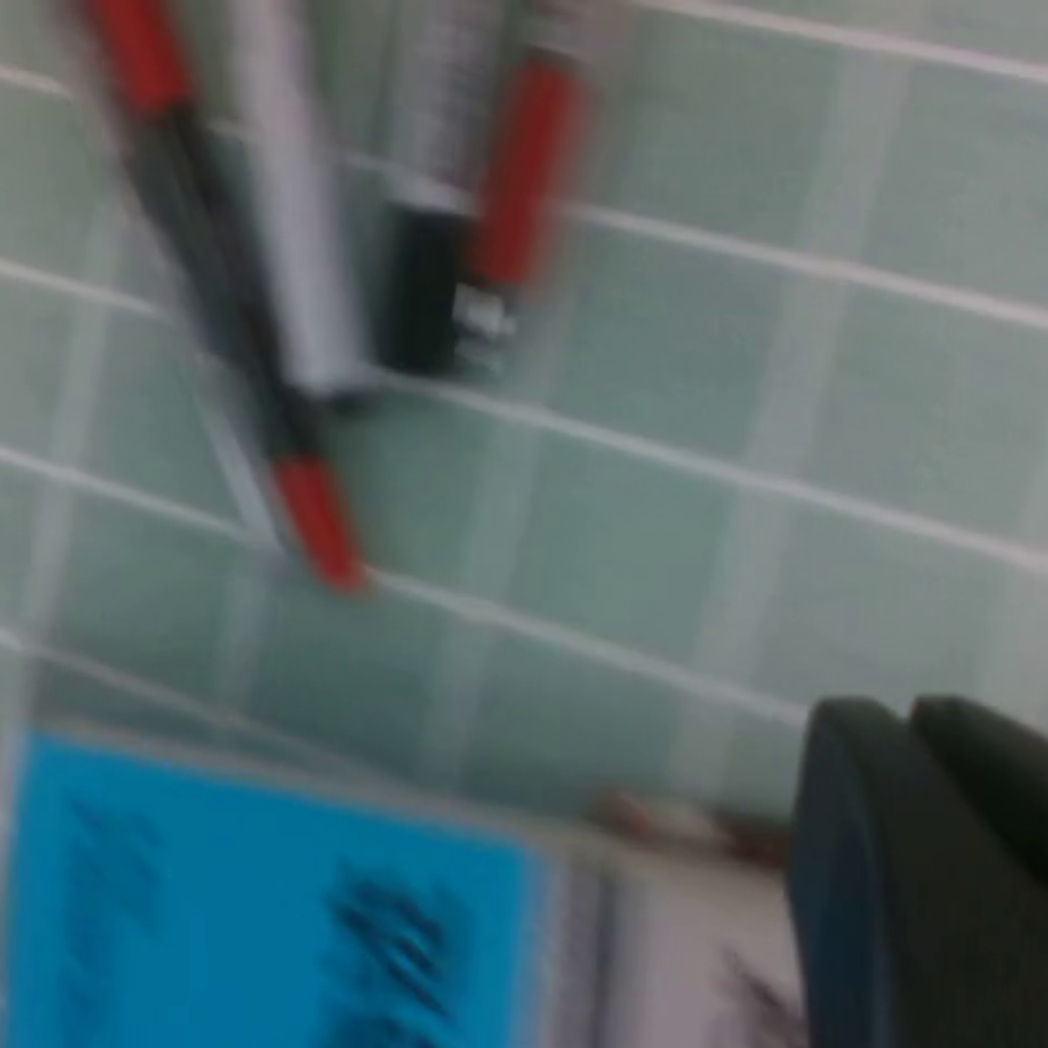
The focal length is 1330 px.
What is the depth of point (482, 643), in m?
0.27
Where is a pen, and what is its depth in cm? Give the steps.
Pixel: (292, 159)
Endpoints: (256, 205), (336, 189)
Size in pixels = √((336 - 256)² + (205 - 189)²) = 82 px
True size ≈ 1.6 cm
Depth = focal length · true size / size in pixels = 1330 · 1.6 / 82 = 26.0 cm
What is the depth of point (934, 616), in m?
0.24
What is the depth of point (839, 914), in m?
0.10
